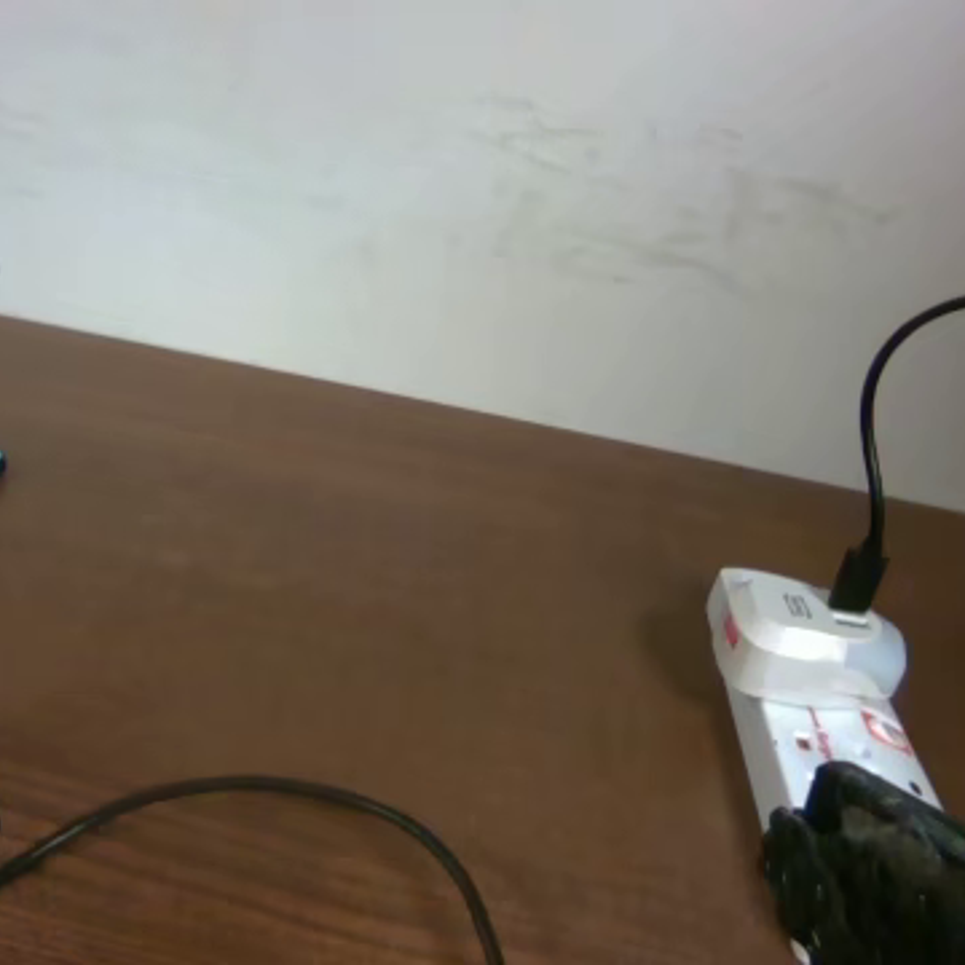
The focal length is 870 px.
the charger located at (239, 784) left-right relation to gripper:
left
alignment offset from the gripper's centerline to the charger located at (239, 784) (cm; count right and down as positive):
(-5, 15)
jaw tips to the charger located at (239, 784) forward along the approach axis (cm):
16
